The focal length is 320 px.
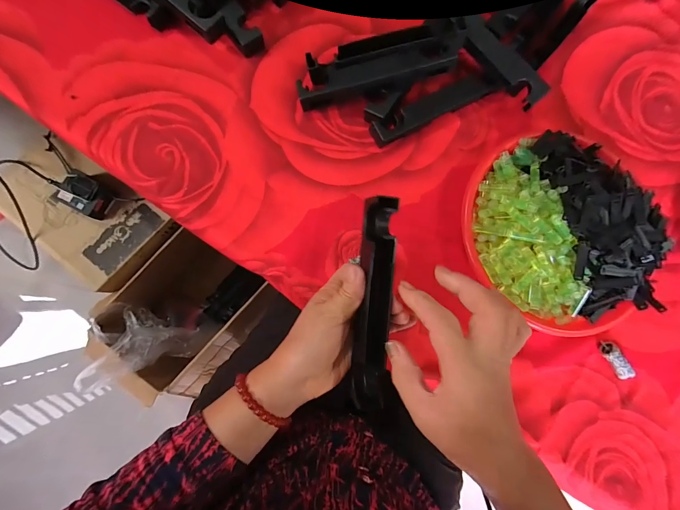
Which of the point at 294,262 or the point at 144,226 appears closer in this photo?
the point at 294,262

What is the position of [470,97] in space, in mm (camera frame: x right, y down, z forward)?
(177, -214, 439)

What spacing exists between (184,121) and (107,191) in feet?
1.251

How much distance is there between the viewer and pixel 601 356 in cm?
40.8

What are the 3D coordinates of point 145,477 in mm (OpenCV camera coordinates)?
(-151, 173, 250)

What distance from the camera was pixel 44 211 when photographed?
2.254ft

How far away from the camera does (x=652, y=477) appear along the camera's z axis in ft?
1.313

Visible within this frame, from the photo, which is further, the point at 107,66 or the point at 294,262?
the point at 107,66

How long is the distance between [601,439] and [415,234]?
34.3 cm

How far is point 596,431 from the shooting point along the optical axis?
400 mm

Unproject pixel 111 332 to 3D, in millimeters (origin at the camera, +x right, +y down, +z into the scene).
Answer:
(-440, 149, 620)

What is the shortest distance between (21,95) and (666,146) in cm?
87.8

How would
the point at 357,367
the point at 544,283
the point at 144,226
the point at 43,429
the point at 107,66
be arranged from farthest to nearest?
the point at 43,429
the point at 144,226
the point at 107,66
the point at 544,283
the point at 357,367

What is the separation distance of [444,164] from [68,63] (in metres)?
0.511

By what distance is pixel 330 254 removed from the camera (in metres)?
0.395

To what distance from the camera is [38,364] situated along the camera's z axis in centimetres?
209.8

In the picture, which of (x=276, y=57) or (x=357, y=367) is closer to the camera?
(x=357, y=367)

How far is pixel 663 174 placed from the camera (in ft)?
1.529

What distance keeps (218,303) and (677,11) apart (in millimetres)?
1023

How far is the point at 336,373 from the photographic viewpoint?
0.986 ft

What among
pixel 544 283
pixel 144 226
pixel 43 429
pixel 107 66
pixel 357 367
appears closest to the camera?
pixel 357 367

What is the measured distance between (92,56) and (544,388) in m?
0.723

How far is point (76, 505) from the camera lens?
24.0 cm
